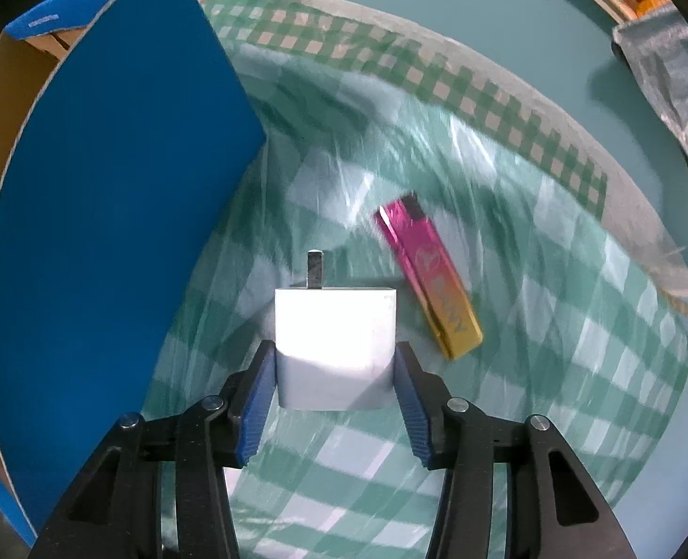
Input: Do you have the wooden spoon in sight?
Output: No.
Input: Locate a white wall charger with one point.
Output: (x=336, y=343)
